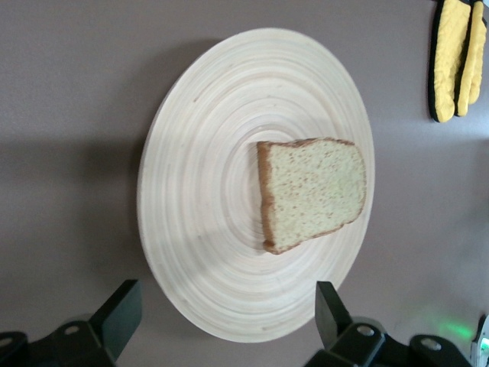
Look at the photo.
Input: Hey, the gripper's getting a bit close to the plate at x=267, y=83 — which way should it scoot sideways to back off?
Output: Left.
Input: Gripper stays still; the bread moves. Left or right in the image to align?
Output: Left.
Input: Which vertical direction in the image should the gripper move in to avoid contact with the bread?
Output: Down.
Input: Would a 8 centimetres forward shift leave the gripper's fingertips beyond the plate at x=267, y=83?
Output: Nope.
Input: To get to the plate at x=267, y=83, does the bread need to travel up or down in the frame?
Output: Up.
